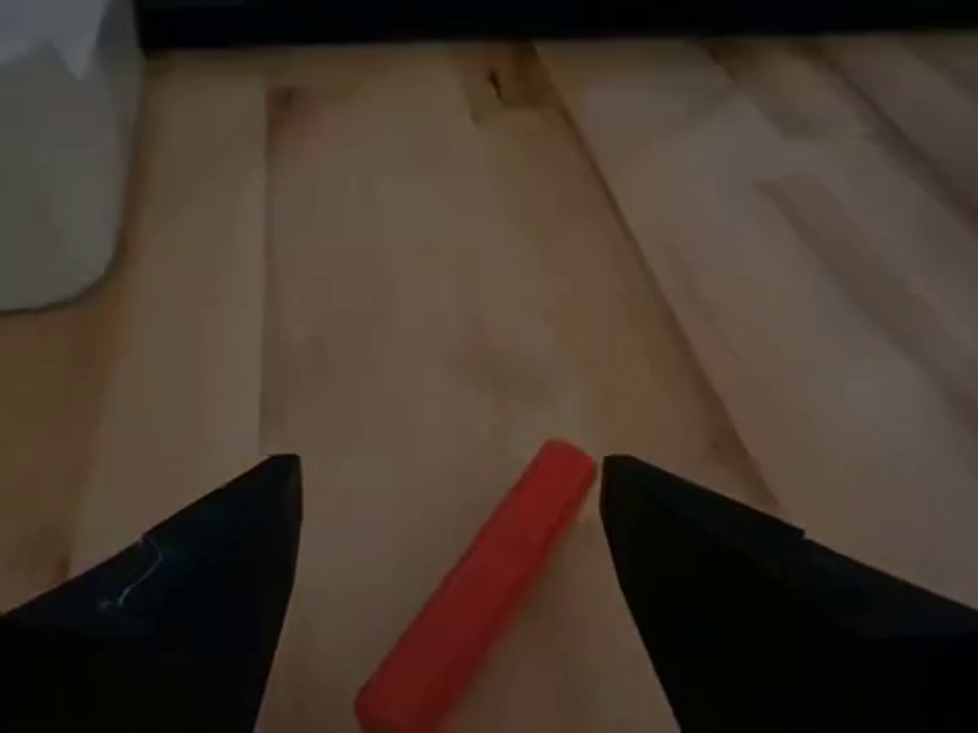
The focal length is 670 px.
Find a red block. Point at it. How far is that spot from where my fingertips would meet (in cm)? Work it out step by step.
Where the fingertips would meet: at (460, 482), depth ≈ 10.9 cm
Red block: at (481, 587), depth ≈ 14.1 cm
Forward = object depth - fingertip depth = 14.1 - 10.9 = 3.2 cm
Right of the fingertips ≈ 0.8 cm
Down from the fingertips ≈ 2.8 cm
Total distance = √(forward² + right² + down²) = √(3.2² + 0.8² + 2.8²) = 4.3 cm
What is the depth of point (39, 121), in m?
0.173
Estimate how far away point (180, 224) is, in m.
0.244
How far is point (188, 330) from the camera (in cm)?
21.1
